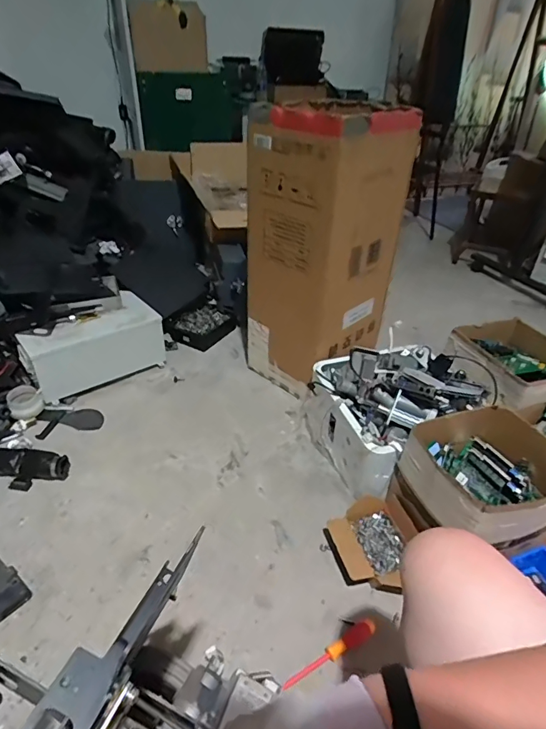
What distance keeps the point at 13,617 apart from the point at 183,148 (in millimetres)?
1952

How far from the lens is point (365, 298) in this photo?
1.38 m

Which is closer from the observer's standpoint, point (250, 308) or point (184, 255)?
point (250, 308)

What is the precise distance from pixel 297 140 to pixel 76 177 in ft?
3.41

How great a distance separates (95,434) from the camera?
4.413 feet

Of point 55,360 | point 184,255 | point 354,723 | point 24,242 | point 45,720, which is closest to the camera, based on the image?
point 354,723

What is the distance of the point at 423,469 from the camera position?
3.092ft

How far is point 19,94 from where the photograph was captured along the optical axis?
1446 millimetres

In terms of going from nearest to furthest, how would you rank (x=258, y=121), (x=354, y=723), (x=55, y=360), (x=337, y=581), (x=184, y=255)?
(x=354, y=723)
(x=337, y=581)
(x=258, y=121)
(x=55, y=360)
(x=184, y=255)

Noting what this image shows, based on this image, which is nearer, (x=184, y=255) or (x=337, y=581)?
(x=337, y=581)

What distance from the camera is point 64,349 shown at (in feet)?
4.59

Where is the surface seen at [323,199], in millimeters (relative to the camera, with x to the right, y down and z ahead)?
(120, -393, 1054)

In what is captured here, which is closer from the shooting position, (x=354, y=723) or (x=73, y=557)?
(x=354, y=723)

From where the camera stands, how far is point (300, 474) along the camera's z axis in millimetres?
1244

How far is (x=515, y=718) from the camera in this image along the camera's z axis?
35.8 centimetres

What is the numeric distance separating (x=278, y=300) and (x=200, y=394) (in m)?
0.42

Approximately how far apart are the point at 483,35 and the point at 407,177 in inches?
35.57

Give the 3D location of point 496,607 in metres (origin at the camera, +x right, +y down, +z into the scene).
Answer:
(0.239, 0.259, 0.473)

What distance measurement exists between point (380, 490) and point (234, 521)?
0.37 m

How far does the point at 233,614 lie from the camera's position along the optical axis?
926mm

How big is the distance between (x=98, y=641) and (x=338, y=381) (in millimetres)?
789

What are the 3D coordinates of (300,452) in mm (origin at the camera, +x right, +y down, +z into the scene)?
(80, 258, 1302)

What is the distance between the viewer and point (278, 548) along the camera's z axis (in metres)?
1.06
